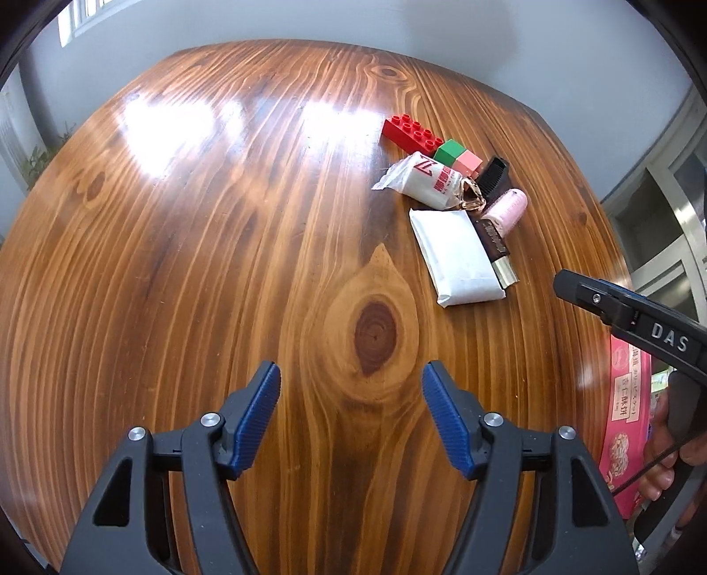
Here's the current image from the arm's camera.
Query: Compute the depth of the spot at pixel <226, 232> in camera coordinates. Report lengths in centimetres.
Result: 17.6 centimeters
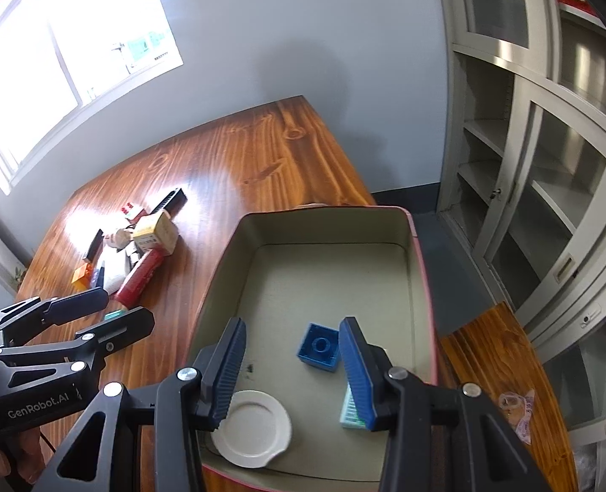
Query: Compute the depth of the spot at pixel <332, 304> in camera coordinates. Report lengths in centimetres.
Result: 24.9 centimeters
